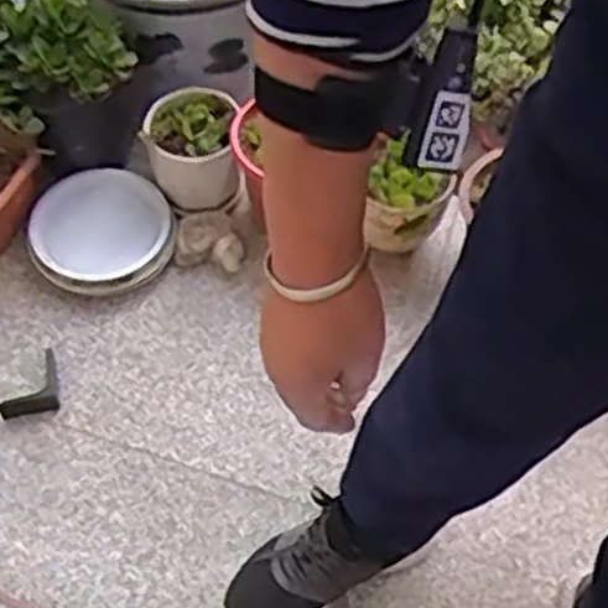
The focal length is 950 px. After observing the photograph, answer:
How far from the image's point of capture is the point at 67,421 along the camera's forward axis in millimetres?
1192

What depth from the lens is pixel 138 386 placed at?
1.228 metres

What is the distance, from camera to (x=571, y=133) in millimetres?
552

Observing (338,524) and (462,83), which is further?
(338,524)

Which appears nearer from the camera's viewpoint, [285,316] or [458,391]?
[285,316]

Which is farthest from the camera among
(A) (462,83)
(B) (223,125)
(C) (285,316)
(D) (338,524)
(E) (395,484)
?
(B) (223,125)

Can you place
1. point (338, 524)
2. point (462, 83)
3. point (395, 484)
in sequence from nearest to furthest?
point (462, 83)
point (395, 484)
point (338, 524)

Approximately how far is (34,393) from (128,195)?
0.316 metres

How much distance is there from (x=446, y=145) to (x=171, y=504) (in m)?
0.756

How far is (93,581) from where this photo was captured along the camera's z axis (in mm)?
1073

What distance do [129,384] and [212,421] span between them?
125 millimetres

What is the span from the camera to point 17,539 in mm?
1099

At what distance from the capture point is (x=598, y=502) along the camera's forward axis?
3.807 ft

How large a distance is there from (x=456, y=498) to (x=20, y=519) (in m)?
0.536

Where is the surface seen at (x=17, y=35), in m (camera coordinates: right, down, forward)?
(-0.384, -0.358, 1.277)

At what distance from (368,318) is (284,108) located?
0.435 feet

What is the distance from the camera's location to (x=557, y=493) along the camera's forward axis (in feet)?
3.811

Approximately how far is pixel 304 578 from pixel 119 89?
27.85 inches

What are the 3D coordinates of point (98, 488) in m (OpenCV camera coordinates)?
(-0.254, 0.228, 1.140)

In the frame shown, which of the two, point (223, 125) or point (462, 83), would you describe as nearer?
point (462, 83)

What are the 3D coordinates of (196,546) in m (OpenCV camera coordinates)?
(-0.128, 0.290, 1.105)

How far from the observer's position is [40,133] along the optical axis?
4.133 ft

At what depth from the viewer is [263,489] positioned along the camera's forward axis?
1.149 meters
